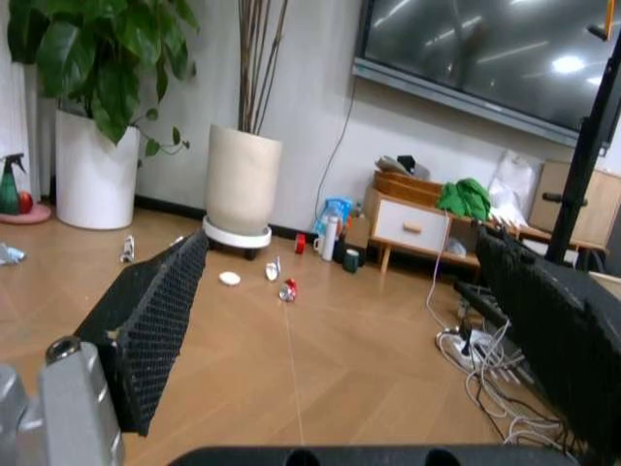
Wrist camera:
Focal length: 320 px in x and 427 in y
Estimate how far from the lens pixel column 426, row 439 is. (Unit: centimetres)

~84.8 centimetres

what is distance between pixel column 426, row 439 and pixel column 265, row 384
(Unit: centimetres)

~45.5 centimetres

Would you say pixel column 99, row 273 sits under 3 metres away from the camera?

Yes

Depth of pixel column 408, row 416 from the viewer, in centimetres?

~90.7 centimetres

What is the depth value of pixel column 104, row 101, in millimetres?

~1380 millimetres

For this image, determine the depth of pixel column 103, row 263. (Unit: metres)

~1.273 metres

